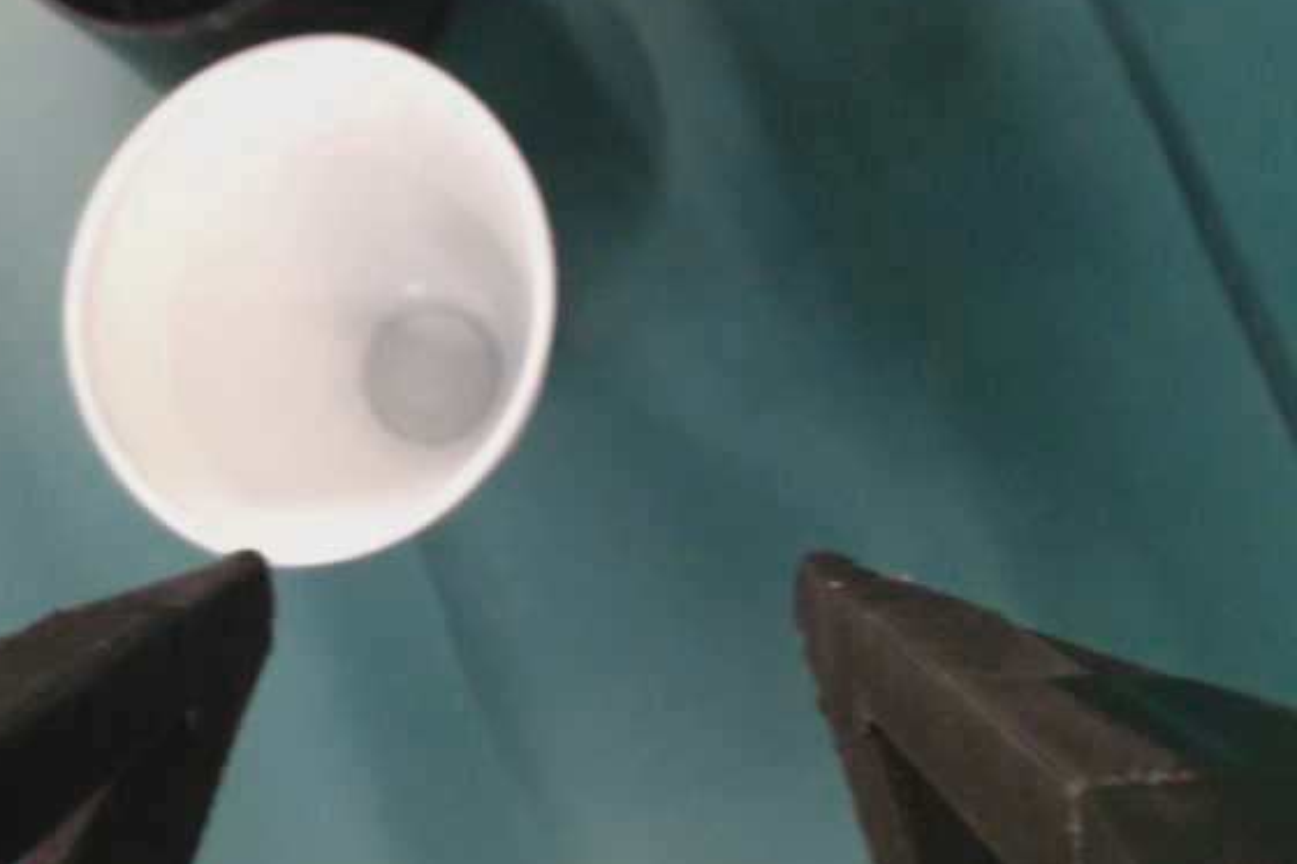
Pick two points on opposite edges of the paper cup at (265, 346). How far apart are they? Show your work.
True span ≈ 8.2 cm
Opposite edges: (126, 486), (494, 118)
Apparent span = √((494 − 126)² + (486 − 118)²) = 520 px
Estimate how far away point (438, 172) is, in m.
0.253
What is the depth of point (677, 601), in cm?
28.9
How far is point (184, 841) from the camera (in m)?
0.112
